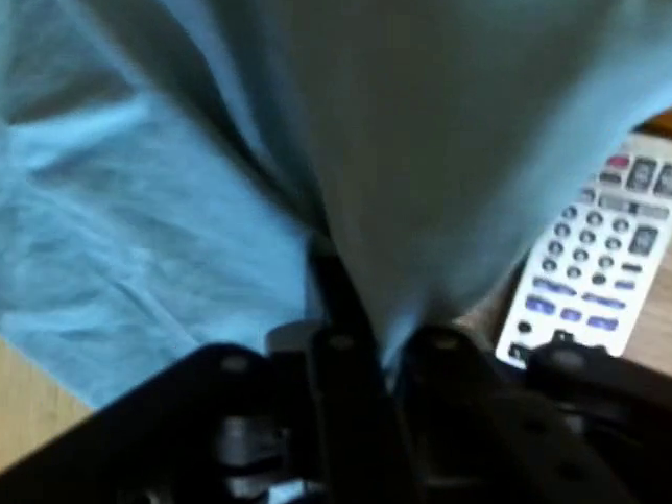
farther one between pixel x=257, y=432 and pixel x=660, y=160: Pixel x=660, y=160
further back: pixel x=594, y=418 or pixel x=326, y=160: Pixel x=326, y=160
Euclidean pixel x=326, y=160–pixel x=551, y=424: 2.8 in
pixel x=291, y=464 observed depth: 5.0 in
